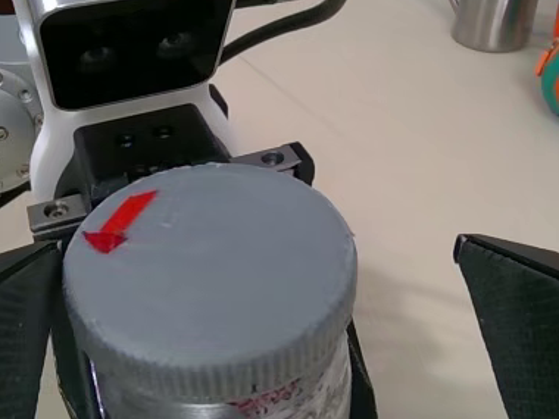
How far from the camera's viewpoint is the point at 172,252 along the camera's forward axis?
0.297 ft

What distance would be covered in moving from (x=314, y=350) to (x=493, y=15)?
0.618 metres

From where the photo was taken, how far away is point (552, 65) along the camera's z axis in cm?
51.6

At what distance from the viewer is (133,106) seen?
150 mm

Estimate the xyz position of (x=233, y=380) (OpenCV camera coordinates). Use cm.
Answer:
(-0.6, 2.2, 7.7)

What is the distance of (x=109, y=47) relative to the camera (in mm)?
123

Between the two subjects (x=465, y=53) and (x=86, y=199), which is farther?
(x=465, y=53)

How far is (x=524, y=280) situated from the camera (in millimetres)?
87

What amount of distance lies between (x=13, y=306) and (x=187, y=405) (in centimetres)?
2.7

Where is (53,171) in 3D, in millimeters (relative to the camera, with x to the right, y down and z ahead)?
(-64, -11, 158)

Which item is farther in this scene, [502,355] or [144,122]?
[144,122]

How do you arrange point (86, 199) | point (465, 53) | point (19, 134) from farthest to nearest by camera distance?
point (465, 53), point (19, 134), point (86, 199)

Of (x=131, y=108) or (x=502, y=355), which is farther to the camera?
(x=131, y=108)

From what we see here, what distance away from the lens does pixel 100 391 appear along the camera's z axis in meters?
0.093

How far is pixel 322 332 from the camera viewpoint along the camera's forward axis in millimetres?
82

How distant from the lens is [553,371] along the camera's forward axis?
0.080 meters

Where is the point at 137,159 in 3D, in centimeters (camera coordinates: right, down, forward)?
(-3.5, -1.2, 14.2)

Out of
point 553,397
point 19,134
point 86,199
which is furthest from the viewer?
point 19,134

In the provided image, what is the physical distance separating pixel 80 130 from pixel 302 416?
0.318ft

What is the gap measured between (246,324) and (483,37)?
2.056ft

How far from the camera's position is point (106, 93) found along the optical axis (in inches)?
5.54
